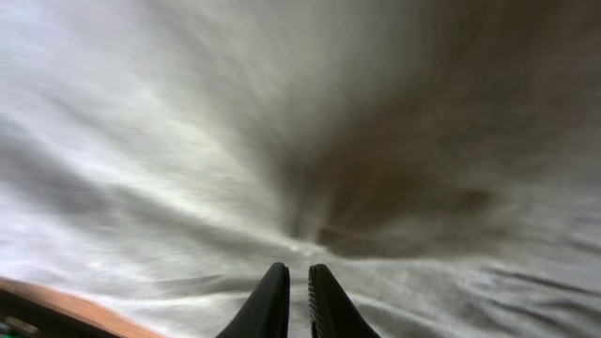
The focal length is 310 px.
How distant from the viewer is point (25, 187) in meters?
0.144

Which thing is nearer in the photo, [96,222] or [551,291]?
[551,291]

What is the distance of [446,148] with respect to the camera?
70 mm

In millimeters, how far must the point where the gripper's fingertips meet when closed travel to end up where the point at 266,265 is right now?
36

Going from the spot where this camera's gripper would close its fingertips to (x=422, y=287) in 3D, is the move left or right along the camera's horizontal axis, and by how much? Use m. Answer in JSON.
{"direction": "right", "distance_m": 0.042}

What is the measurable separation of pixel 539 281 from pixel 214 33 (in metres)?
0.109

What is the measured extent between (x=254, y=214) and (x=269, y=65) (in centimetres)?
5.8

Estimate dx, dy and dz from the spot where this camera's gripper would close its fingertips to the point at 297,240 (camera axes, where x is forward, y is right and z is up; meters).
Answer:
(0.017, 0.000, 0.008)

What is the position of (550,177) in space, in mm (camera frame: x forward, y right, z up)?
(66, 55, -2)

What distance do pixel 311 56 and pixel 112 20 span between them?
55 millimetres

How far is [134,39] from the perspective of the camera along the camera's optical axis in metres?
0.080

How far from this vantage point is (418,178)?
78 millimetres

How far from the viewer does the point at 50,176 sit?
136 millimetres

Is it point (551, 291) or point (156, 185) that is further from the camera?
point (156, 185)

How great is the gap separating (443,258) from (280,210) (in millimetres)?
53

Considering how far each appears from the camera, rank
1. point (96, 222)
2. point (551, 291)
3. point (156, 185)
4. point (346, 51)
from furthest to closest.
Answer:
point (96, 222)
point (156, 185)
point (551, 291)
point (346, 51)

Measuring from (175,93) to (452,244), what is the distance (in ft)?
0.295

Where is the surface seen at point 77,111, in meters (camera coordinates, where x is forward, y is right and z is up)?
(0.106, -0.078, 0.020)

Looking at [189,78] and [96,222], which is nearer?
[189,78]

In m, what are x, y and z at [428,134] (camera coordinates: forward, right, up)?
(0.069, 0.030, 0.008)

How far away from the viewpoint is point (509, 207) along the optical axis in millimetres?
74

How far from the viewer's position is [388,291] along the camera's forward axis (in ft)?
0.365

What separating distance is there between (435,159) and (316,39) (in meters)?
0.039

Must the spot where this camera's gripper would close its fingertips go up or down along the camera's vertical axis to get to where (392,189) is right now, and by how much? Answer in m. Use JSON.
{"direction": "up", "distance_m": 0.029}

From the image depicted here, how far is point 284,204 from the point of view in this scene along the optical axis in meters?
0.101

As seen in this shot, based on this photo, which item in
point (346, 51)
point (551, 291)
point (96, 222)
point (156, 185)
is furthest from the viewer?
point (96, 222)

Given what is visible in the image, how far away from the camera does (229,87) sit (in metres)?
0.079
